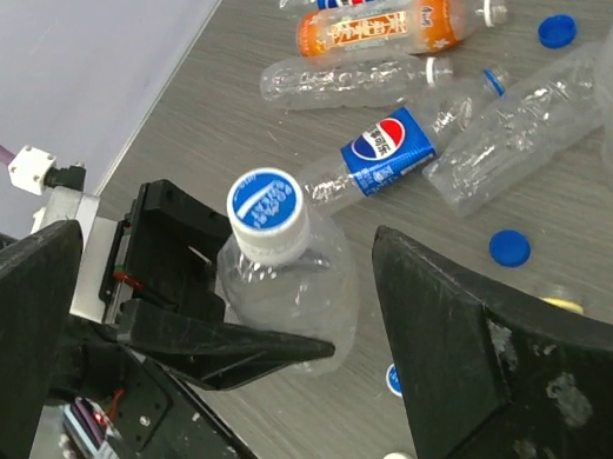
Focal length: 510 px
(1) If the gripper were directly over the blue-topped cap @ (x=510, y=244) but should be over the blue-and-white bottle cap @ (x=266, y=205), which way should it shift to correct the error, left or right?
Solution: Left
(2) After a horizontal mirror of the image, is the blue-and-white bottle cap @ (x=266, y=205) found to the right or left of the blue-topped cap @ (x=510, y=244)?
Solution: Right
